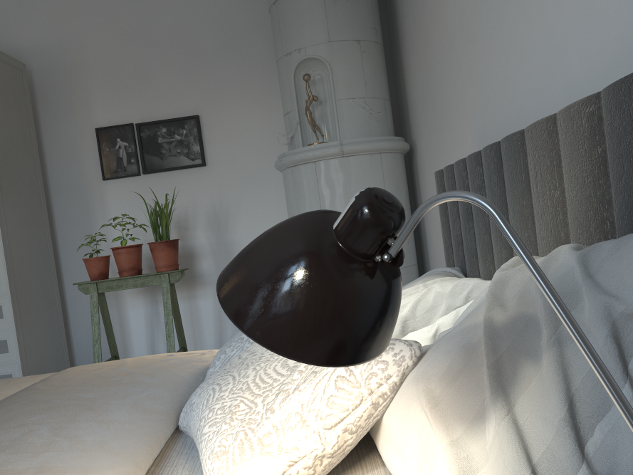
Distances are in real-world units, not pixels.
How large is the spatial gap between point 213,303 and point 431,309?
3025mm

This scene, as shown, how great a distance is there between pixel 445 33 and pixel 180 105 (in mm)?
2127

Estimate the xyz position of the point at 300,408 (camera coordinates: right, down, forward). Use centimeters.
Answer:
(-2, 24, 89)

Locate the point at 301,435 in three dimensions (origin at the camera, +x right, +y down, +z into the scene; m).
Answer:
(-0.02, 0.27, 0.86)

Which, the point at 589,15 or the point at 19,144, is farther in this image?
the point at 19,144

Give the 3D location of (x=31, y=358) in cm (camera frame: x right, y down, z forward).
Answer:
(-162, 69, 354)

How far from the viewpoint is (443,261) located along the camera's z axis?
125 inches

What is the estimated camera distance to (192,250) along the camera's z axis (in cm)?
413

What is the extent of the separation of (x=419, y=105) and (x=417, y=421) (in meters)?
2.69

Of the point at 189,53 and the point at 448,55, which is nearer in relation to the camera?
the point at 448,55

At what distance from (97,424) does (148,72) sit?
3.35m

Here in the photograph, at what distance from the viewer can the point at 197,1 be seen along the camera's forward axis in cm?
410

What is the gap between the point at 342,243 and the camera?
1.56ft

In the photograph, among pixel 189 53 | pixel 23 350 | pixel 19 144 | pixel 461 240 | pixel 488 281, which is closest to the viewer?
pixel 488 281

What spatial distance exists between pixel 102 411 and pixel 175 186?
301 cm

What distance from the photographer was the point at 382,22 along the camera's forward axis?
13.4 ft

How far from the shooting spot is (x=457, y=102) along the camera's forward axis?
244 cm

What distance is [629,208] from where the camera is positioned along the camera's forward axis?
834mm

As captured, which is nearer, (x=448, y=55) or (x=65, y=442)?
(x=65, y=442)

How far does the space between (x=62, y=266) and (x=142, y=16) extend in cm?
172

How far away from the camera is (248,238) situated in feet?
13.5

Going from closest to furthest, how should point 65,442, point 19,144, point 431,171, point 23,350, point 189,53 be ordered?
1. point 65,442
2. point 431,171
3. point 23,350
4. point 19,144
5. point 189,53

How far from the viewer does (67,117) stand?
4.12 meters
